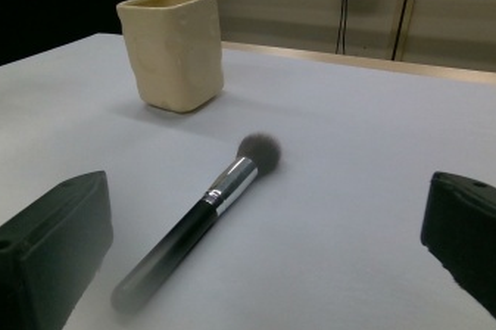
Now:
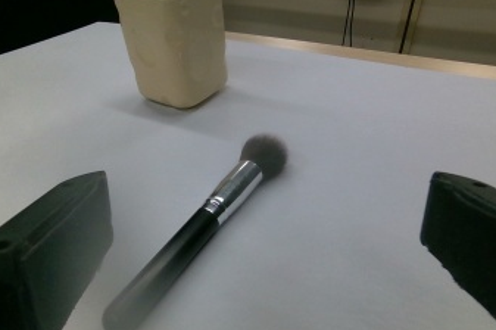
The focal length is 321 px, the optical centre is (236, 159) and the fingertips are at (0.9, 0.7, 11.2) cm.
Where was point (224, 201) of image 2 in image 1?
[222, 193]
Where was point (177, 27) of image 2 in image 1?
[176, 35]
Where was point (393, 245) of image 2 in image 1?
[390, 244]
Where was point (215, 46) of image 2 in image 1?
[212, 53]
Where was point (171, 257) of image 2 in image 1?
[173, 244]
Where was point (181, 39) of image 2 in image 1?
[180, 46]
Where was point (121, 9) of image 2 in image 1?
[123, 19]
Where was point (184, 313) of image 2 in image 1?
[186, 294]
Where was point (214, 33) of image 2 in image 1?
[211, 41]
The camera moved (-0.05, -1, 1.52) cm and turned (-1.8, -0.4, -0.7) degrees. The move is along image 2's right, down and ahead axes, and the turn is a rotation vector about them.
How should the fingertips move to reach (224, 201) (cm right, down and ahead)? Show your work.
In image 1: (222, 193)
Lens distortion: small
Without the rotation = (222, 193) rotated by (1.8, 0.4, 0.7) degrees = (224, 183)
Shift in y = 183 - 201 = -18 px
Pixels from centre = 183 - 159 = 24 px
Depth = (focal length × move down - pixels from centre × move ahead) / shift = (321 × (-1) - 24 × 1.52) / (-18) = (-321 - 36.48) / (-18) = -357.48 / (-18) = 19.9 cm
Right of the camera = (x - centre x) × depth / focal length = (224 - 236) × 19.9 / 321 = -0.7 cm
Down from the camera = (y - centre y) × depth / focal length = (201 - 159) × 19.9 / 321 = 2.6 cm
From the fingertips = (right, down, depth) - fingertips = (-0.7, 2.6, 19.9) - (0.9, 0.7, 11.2) = (-1.6, 1.9, 8.7) cm
Is that point where the fingertips would close? no
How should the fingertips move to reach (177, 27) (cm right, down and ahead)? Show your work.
In image 1: (176, 35)
Lens distortion: small
Without the rotation = (176, 35) rotated by (1.8, 0.4, 0.7) degrees = (179, 23)
Shift in y = 23 - 27 = -4 px, too small to triangulate
Estimated depth ≈ 27.6 cm
Right of the camera ≈ -5.1 cm
Down from the camera ≈ -11.5 cm
From the fingertips = (right, down, depth) - fingertips = (-5.1, -11.5, 27.6) - (0.9, 0.7, 11.2) = (-6.0, -12.2, 16.4) cm
Is that point where the fingertips would close? no
